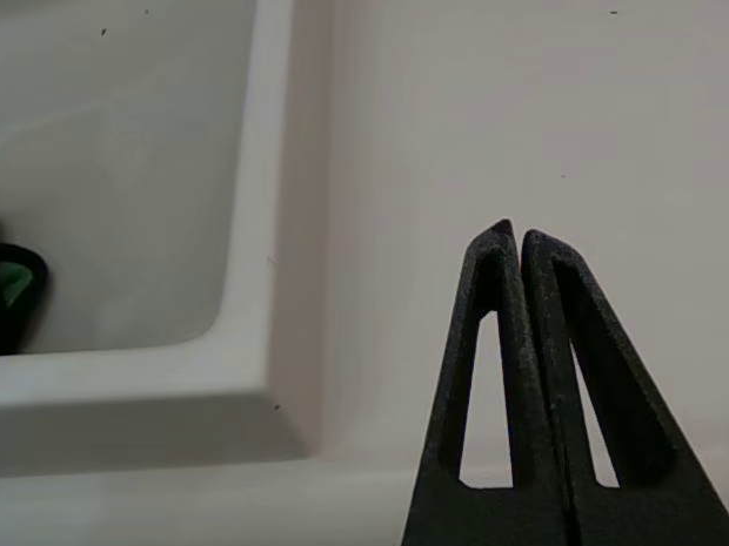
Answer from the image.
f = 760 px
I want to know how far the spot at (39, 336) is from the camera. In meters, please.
0.334m
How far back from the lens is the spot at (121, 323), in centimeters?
32.2cm
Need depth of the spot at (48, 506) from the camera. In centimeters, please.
24.9cm
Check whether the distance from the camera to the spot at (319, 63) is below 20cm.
Nope
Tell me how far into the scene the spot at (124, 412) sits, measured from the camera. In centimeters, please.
22.1cm
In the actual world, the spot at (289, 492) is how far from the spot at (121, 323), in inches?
4.7in
